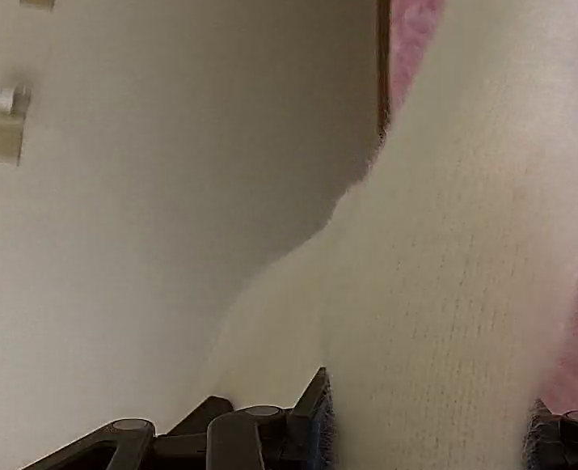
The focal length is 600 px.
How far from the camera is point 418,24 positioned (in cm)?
59.6

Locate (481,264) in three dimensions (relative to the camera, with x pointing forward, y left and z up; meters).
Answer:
(0.113, -0.037, -0.006)

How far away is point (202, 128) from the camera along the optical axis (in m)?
1.51

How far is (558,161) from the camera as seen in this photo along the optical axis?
0.394ft

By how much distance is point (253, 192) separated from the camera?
1.55 metres

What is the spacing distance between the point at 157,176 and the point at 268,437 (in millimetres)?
1392

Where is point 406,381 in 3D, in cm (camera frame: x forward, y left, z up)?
(11.0, -2.1, -2.8)

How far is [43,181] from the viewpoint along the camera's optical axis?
1.31 m

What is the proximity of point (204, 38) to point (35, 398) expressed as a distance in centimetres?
97.9

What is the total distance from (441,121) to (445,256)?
0.115 ft

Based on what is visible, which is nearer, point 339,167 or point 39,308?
point 39,308

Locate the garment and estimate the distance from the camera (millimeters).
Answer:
[489,185], 119 millimeters

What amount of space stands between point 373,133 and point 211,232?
582 millimetres

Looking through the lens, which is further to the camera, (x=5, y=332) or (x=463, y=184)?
(x=5, y=332)

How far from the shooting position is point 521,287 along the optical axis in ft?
0.36

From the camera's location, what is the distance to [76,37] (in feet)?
4.53

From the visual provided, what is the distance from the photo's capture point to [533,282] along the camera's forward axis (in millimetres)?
111

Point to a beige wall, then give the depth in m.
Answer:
(60, 86), 1.352 m

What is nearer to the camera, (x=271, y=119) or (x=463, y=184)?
(x=463, y=184)
